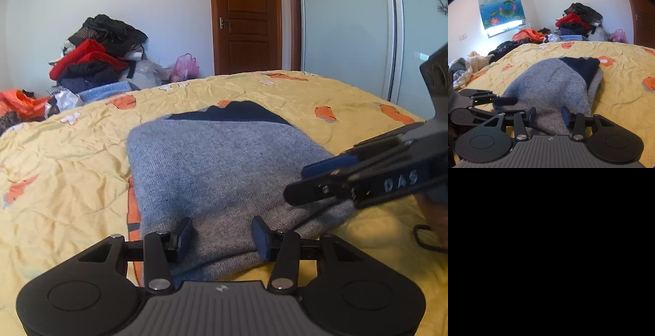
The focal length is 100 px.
Estimate how far from the lens the lotus-print blind @ (502, 13) is.
A: 1.61 metres B: 2.87 metres C: 5.10 metres
A

What's the camera's distance to the spot at (625, 117)?
A: 0.24 metres B: 0.06 metres C: 0.03 metres D: 0.12 metres
D

From the camera, how far is the spot at (475, 87)?
A: 0.37 metres B: 0.57 metres
A

How far off is the spot at (525, 16) from whoever took this picture?
A: 1.40 metres B: 2.13 metres C: 0.91 metres
B

For the spot at (509, 35) and the spot at (515, 40), whose distance to the camera is larger?
A: the spot at (515, 40) B: the spot at (509, 35)
B

Work out how far the spot at (509, 35) is from the spot at (515, 40).
A: 1.29 metres B: 2.22 metres C: 0.75 metres D: 0.43 metres
A

Estimate the camera's range to the spot at (604, 17).
A: 1.45 metres B: 0.87 metres
A

